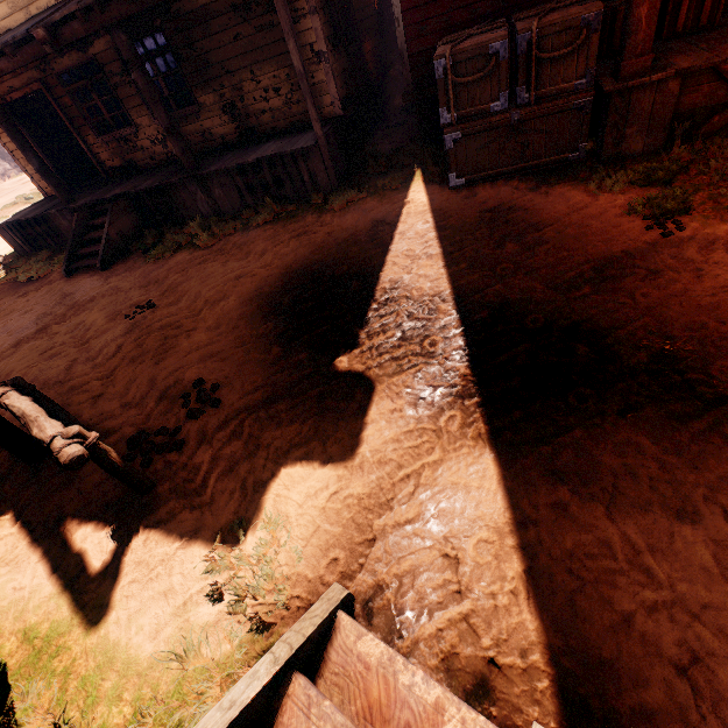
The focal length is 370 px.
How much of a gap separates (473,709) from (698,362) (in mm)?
2820

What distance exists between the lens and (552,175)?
564 cm

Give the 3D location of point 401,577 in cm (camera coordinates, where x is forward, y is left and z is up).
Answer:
(232, -23, -134)

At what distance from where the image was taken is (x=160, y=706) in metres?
2.15

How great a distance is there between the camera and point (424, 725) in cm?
171

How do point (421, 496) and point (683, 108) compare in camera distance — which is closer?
point (421, 496)

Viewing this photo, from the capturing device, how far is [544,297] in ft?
12.5

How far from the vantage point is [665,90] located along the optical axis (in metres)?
4.80

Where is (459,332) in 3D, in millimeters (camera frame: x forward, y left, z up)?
(3771, -967, 316)

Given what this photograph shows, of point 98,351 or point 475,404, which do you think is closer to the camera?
point 475,404

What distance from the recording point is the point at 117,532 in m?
3.10

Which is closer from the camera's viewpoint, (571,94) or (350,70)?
(571,94)

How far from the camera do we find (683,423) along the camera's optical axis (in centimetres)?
253

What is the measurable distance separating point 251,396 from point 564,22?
19.8 ft

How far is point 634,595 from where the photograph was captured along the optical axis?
1.94 m

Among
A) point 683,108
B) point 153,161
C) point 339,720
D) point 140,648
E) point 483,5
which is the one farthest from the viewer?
point 153,161

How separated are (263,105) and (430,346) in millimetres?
7924

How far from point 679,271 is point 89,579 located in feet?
18.9

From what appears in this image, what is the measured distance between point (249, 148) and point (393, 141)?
3506 mm

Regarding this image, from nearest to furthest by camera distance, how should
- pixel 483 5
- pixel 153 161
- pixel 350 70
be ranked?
pixel 483 5 < pixel 350 70 < pixel 153 161

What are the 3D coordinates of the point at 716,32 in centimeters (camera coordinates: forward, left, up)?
(523, -492, 462)

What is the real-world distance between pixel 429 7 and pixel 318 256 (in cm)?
524

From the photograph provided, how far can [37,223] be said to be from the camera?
1035 cm
